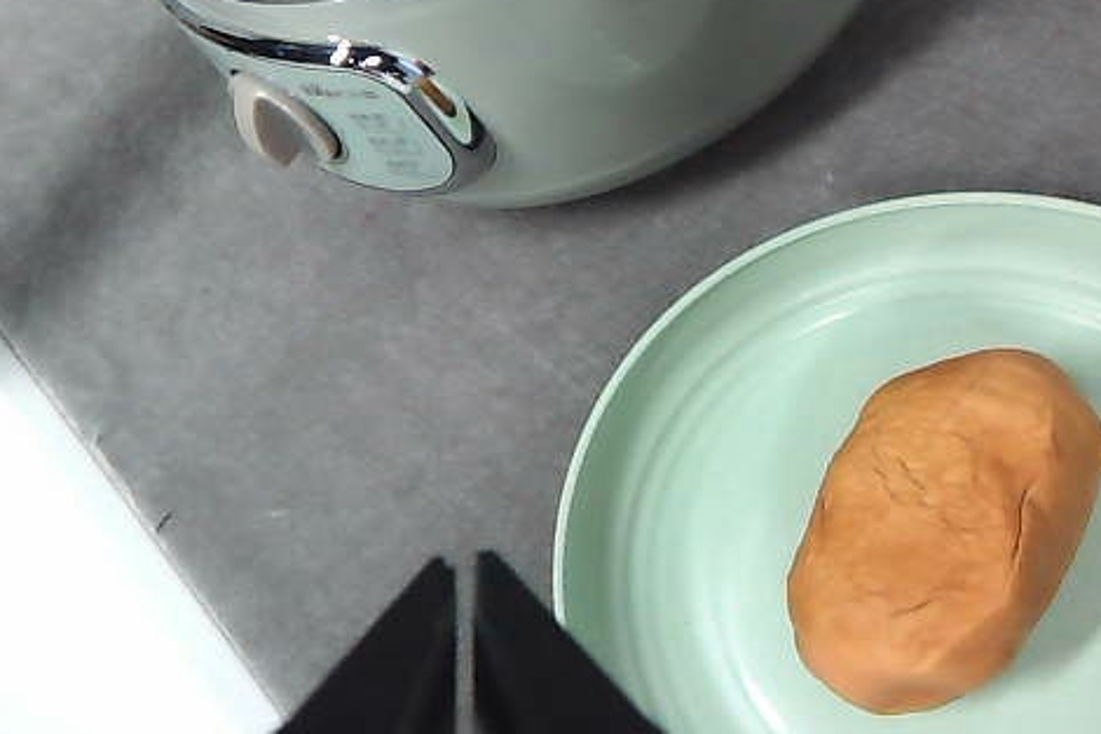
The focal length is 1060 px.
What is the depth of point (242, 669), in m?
0.362
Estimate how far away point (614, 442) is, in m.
0.310
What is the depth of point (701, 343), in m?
0.312
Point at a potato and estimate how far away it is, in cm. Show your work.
Position in the image: (959, 493)
Endpoints: (855, 703), (1030, 352)
Apparent size = sqrt((1030 - 855)**2 + (703 - 352)**2) = 392 px
Actual size ~ 9.0 cm
Depth = focal length * actual size / apparent size = 1060 * 9.0 / 392 = 24.3 cm
